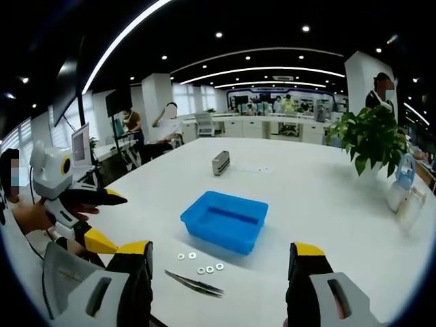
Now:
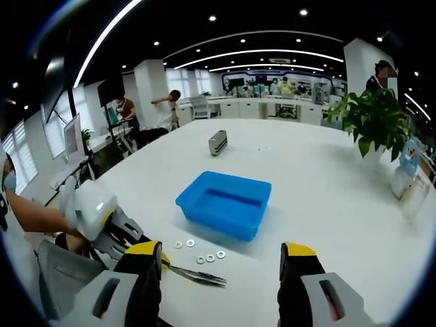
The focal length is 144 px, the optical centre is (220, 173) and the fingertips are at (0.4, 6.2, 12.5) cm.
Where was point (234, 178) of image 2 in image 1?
[235, 198]
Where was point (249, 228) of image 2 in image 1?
[247, 243]
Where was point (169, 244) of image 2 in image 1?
[172, 255]
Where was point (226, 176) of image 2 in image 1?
[227, 196]
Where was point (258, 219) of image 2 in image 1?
[255, 235]
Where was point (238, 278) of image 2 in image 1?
[234, 288]
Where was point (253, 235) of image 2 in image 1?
[249, 250]
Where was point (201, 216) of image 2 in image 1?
[203, 231]
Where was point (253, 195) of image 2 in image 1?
[251, 214]
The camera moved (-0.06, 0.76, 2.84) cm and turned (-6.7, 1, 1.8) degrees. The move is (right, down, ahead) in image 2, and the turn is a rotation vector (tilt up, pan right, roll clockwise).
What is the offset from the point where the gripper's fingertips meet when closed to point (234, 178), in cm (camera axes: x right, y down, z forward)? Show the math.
In image 1: (235, 198)
Lens distortion: small
Corrected for the turn = (235, 198) rotated by (6.7, -1, -1.8) degrees = (233, 180)
Disparity in y = 180 - 178 = 2 px, too small to triangulate
Depth by eye ≈ 32.0 cm
Right of the camera ≈ 3.3 cm
Down from the camera ≈ 1.0 cm
Offset = (right, down, depth) - fingertips = (3.3, 1.0, 32.0) - (0.4, 6.2, 12.5) = (2.9, -5.2, 19.5) cm
Between the fingers? no
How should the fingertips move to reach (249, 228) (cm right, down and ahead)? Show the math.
In image 1: (247, 243)
Lens distortion: small
Corrected for the turn = (247, 243) rotated by (6.7, -1, -1.8) degrees = (245, 222)
Disparity in y = 222 - 228 = -6 px, too small to triangulate
Depth by eye ≈ 20.9 cm
Right of the camera ≈ 4.6 cm
Down from the camera ≈ 8.6 cm
Offset = (right, down, depth) - fingertips = (4.6, 8.6, 20.9) - (0.4, 6.2, 12.5) = (4.2, 2.4, 8.4) cm
Between the fingers? no
